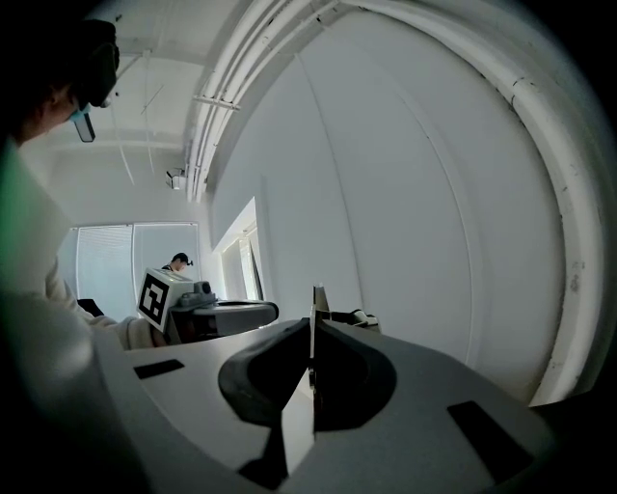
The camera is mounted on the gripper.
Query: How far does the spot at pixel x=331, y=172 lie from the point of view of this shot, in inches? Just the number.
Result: 17.8
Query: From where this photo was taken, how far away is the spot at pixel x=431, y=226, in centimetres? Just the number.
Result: 26.6
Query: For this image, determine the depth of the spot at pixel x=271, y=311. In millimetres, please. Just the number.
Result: 175
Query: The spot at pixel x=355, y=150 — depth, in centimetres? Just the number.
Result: 38.6
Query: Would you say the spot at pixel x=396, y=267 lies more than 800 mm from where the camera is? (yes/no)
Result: No
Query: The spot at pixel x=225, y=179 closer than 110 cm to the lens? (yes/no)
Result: No
